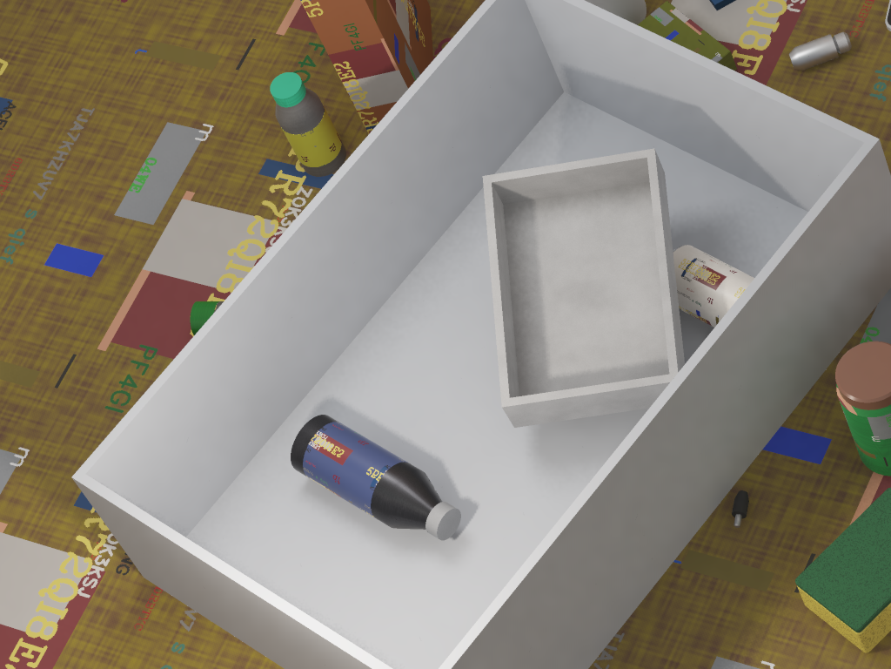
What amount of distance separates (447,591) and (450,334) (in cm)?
26.1

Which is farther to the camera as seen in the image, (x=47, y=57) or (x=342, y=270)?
(x=47, y=57)

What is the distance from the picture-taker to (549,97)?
3.155 metres

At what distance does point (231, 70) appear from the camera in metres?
3.306

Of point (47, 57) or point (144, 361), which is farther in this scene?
point (47, 57)

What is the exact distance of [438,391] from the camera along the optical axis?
302.5 centimetres

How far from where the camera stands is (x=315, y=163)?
10.447 ft

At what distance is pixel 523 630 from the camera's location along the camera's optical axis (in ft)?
8.943

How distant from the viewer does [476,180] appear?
10.247ft

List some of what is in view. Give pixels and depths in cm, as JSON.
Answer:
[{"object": "bin", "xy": [583, 287], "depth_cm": 297.0}]

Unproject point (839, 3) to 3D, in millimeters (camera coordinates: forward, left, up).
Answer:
(3139, -356, 300)

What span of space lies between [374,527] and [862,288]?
46.2 centimetres

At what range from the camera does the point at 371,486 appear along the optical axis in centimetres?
292.5

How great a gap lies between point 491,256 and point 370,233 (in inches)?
5.46

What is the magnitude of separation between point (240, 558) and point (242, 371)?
162mm

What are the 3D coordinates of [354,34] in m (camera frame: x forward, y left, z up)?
(3.037, 0.080, 0.263)

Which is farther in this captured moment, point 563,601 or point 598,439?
point 598,439

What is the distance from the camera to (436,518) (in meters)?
2.901
